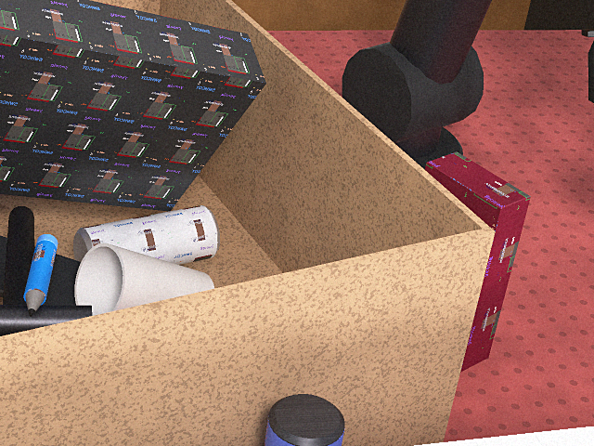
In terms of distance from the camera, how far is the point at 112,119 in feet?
3.387

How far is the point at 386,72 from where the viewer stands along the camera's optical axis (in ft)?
4.226

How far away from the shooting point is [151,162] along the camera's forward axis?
1099 mm

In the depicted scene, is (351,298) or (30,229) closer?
(351,298)

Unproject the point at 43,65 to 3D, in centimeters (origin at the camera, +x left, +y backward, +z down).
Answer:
(20.2, -95.2, -12.5)

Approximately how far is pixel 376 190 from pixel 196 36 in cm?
20.8

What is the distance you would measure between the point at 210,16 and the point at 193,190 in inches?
7.53

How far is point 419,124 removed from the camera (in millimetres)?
1301

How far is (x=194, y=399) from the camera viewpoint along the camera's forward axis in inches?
32.32

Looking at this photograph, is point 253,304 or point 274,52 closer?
point 253,304

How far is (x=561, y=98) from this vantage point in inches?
63.55

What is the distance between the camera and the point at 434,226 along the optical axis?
0.941 meters

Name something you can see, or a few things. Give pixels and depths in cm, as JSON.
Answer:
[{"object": "cup", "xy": [137, 280], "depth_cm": 100.7}, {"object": "marker", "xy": [40, 272], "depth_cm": 92.1}]

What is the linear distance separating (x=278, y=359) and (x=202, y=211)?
351 millimetres

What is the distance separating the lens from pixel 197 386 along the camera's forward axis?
2.675 ft

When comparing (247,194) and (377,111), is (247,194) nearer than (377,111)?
Yes

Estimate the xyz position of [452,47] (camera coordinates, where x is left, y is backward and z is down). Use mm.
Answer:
(-164, -1265, -185)

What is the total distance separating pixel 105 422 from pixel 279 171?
1.382 feet
